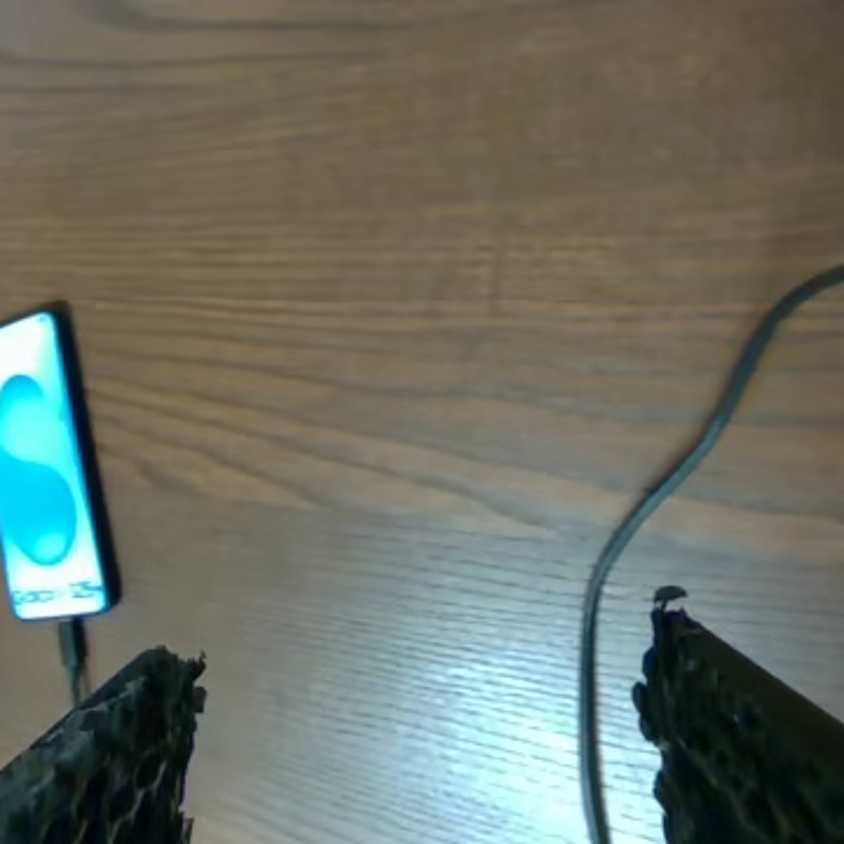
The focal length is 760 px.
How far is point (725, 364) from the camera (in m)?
0.262
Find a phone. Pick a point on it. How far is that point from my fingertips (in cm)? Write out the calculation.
Where the fingertips would meet: pixel (387, 698), depth: about 9.5 cm
Phone: pixel (17, 352), depth: about 39.8 cm
Ahead = object depth - fingertip depth = 39.8 - 9.5 = 30.3 cm
Right of the fingertips: about -19.5 cm
Down from the fingertips: about -6.9 cm
Straight-line distance = sqrt(ahead^2 + right^2 + down^2) = sqrt(30.3^2 + (-19.5)^2 + (-6.9)^2) = 36.7 cm
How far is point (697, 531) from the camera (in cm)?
26.8
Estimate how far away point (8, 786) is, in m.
0.063
